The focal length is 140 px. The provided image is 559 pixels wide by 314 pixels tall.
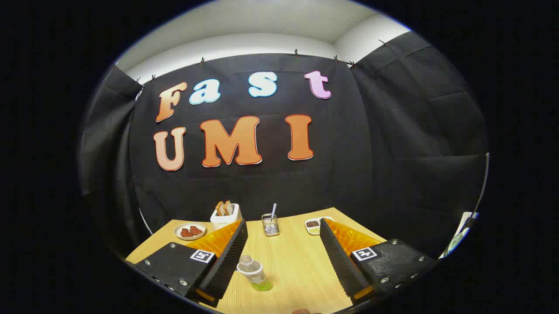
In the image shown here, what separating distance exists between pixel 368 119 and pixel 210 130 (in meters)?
1.05

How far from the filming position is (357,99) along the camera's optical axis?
87.0cm

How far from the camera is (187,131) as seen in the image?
0.73m

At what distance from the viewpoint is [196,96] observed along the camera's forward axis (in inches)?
28.84

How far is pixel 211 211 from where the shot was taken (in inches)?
29.93

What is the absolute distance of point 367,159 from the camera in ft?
2.81

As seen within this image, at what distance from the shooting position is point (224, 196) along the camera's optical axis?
30.02 inches

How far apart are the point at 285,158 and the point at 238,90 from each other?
579mm

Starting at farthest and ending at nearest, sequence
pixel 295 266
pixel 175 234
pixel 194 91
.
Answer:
1. pixel 194 91
2. pixel 175 234
3. pixel 295 266

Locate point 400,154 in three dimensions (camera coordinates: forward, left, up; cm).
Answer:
(67.4, -73.1, 6.2)

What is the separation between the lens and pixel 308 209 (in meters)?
0.82

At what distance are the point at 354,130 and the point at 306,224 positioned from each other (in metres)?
0.73

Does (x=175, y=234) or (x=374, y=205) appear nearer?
(x=175, y=234)

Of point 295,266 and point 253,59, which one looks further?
point 253,59

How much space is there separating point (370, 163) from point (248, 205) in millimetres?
854

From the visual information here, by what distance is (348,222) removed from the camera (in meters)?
0.62

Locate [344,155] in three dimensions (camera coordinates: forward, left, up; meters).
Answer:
(0.842, -0.383, 0.052)

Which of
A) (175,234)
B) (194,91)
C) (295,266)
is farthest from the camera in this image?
(194,91)

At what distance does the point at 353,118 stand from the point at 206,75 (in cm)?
111.5

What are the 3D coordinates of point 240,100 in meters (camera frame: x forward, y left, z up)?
(0.768, 0.260, 0.431)

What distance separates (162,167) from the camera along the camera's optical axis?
0.72 metres

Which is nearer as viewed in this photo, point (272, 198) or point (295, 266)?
point (295, 266)

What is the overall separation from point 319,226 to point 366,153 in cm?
62.5
